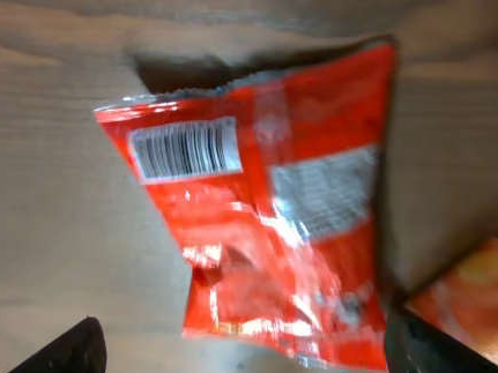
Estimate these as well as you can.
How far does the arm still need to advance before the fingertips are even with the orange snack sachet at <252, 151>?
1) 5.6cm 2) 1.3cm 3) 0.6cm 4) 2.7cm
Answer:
1
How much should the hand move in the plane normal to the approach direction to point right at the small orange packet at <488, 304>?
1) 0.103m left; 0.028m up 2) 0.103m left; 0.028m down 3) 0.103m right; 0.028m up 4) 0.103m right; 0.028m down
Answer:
4
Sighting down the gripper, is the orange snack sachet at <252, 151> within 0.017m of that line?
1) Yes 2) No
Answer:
2
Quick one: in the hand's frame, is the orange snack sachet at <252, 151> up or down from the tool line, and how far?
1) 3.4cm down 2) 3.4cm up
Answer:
2
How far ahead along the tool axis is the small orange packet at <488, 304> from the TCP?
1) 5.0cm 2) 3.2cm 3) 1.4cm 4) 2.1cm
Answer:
1
